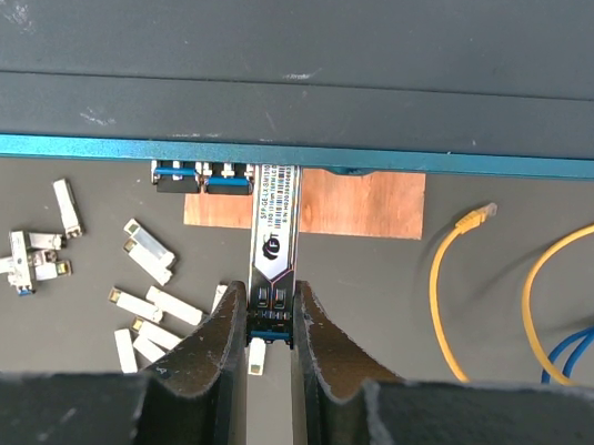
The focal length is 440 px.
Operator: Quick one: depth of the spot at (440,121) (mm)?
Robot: 116
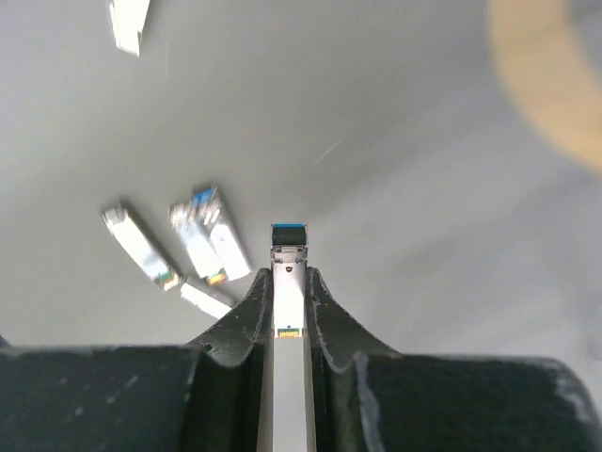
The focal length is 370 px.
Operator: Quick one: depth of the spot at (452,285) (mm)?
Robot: 247
